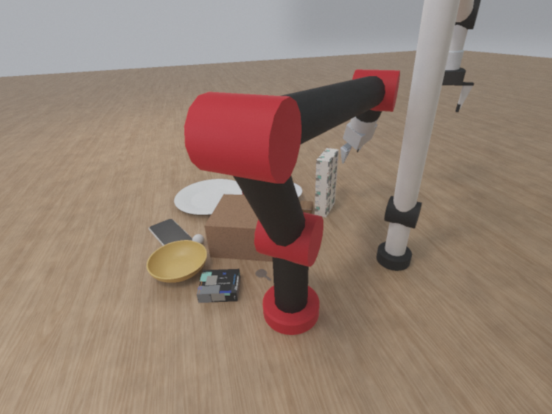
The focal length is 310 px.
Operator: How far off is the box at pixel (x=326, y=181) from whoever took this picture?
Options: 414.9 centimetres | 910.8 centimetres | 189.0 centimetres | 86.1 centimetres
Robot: 86.1 centimetres
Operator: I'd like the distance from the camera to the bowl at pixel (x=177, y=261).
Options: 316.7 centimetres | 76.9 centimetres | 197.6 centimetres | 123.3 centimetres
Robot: 76.9 centimetres
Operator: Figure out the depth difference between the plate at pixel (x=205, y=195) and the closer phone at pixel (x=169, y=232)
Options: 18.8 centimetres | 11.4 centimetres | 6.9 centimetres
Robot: 18.8 centimetres
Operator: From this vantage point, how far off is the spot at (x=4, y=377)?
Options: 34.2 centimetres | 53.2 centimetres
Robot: 53.2 centimetres
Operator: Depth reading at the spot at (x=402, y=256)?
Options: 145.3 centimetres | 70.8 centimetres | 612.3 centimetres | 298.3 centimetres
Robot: 70.8 centimetres
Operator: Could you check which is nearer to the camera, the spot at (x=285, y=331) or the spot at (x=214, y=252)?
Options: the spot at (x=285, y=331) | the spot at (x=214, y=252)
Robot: the spot at (x=285, y=331)
